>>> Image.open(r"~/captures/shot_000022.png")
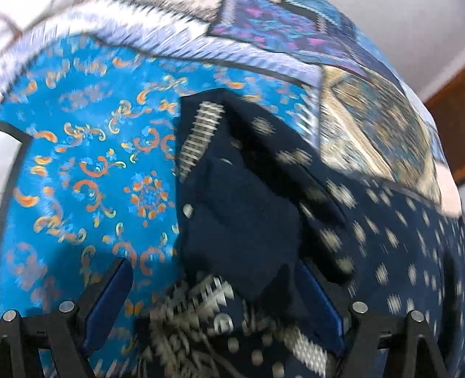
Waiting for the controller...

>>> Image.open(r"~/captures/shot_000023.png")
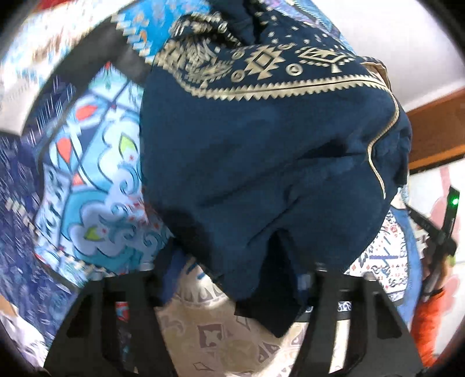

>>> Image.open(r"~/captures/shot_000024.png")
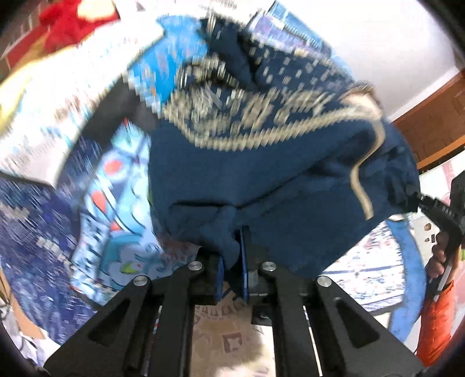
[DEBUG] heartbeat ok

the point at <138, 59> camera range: 13.2 centimetres.
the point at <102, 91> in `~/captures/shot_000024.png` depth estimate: 10.9 centimetres.
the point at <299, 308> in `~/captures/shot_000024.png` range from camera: 5.3 centimetres.
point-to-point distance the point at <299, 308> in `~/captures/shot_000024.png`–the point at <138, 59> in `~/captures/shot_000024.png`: 23.3 centimetres.
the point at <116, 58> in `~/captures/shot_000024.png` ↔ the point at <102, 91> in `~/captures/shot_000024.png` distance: 4.5 centimetres.
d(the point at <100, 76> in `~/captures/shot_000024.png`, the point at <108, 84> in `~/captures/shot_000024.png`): 1.5 centimetres.
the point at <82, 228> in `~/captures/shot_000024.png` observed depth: 11.0 centimetres.
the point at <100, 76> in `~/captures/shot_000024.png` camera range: 10.5 centimetres.
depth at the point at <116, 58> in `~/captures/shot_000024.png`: 11.5 centimetres.
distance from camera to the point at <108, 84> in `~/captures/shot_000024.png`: 11.2 centimetres.
